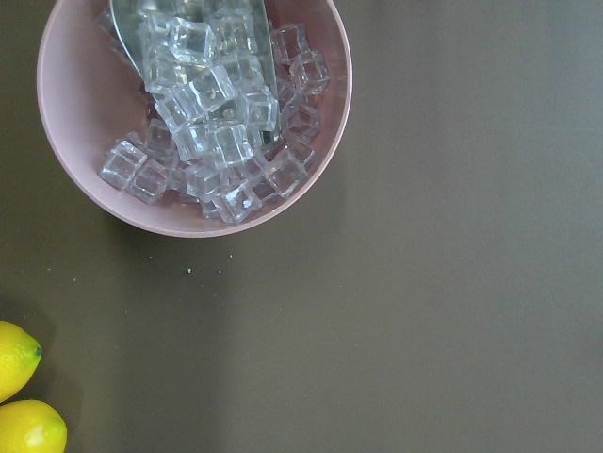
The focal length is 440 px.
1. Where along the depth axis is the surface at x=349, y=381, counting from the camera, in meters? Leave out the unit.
0.368
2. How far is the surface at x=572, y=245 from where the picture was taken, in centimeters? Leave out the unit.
36.5
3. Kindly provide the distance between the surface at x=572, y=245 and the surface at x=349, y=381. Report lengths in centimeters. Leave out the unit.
21.9
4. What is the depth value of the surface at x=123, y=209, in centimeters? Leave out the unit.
28.2
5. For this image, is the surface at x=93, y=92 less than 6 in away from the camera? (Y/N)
N.
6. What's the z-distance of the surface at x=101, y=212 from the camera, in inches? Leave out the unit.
14.6
